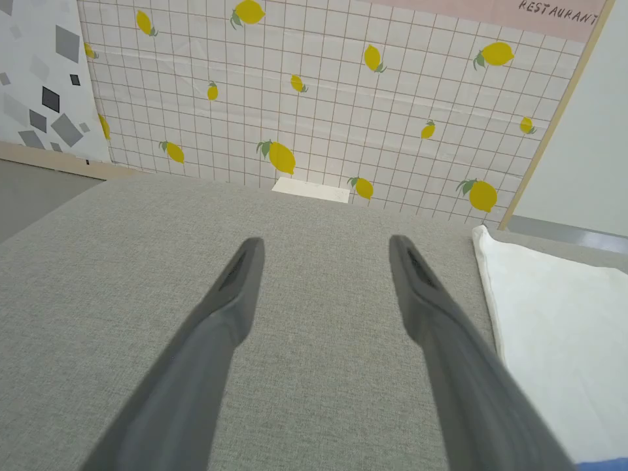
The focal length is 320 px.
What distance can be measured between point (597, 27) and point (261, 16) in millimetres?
752

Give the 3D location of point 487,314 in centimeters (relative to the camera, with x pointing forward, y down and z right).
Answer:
(28.6, 7.2, 15.7)

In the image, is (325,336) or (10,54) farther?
(10,54)

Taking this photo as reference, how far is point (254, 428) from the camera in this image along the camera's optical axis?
195 millimetres

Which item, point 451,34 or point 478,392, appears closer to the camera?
point 478,392

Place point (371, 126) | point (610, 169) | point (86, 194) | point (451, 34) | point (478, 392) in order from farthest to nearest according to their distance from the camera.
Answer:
point (610, 169) > point (371, 126) > point (451, 34) > point (86, 194) > point (478, 392)

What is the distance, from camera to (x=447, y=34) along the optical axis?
0.696 meters

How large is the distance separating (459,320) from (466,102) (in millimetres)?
851

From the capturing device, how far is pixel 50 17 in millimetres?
795

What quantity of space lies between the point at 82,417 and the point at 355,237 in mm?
278

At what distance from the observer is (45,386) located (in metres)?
0.201

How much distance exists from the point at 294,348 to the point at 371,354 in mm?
58

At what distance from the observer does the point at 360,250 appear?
344 millimetres

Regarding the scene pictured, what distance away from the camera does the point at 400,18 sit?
0.693 meters

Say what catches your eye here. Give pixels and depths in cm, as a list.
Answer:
- lemon-print tiled panel (323, 86): 80.2 cm
- white cloth (585, 341): 27.1 cm

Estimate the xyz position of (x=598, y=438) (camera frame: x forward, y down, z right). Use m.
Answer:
(0.204, 0.136, 0.190)

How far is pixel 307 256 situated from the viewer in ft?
1.069

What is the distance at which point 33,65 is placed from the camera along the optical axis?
2.885 feet
